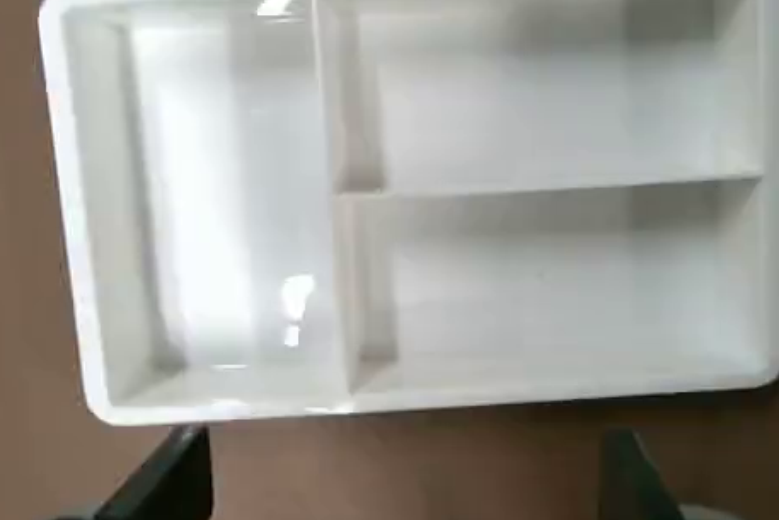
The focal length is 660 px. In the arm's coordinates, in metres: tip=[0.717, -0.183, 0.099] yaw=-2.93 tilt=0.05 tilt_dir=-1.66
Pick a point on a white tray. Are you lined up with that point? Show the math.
White tray: at (394, 188)
Where the gripper would land: (423, 337)
Offset right in the image ≈ -0.009 m
Offset up in the image ≈ 0.057 m
Image right, in the arm's axes = (cos(yaw), sin(yaw)) = (cos(-2.93), sin(-2.93)) = (-0.978, -0.210)
Image up, in the arm's axes = (-sin(yaw), cos(yaw)) = (0.210, -0.978)
Move = offset right × image right + offset up × image up = -0.009 × (-0.978, -0.210) + 0.057 × (0.210, -0.978) = (0.021, -0.054) m
New position = tip + move = (0.717, -0.183) + (0.021, -0.054) = (0.738, -0.237) m
Distance to move = √(0.021² + (-0.054)²) = 0.058 m
Lined up (within 0.02 m)? 0.058 ≥ 0.02, so no
